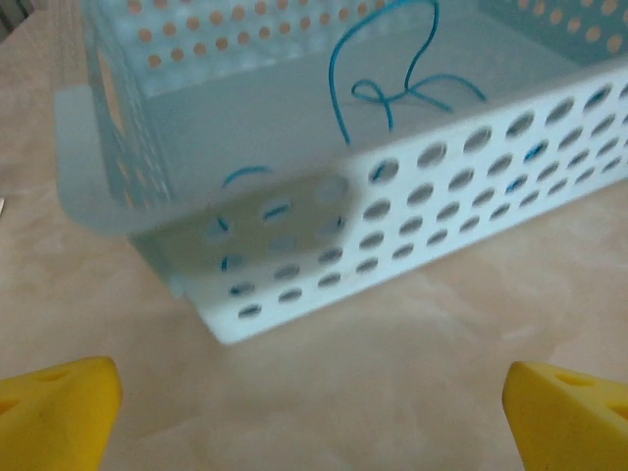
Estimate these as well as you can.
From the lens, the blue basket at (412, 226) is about 131 mm away.
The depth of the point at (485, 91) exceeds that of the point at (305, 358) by 94 mm.
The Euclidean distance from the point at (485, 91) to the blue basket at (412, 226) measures 156 mm.
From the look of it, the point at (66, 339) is 153 mm from the camera.
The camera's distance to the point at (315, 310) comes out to 155 mm.
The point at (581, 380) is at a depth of 80 mm.
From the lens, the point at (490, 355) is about 140 mm away.
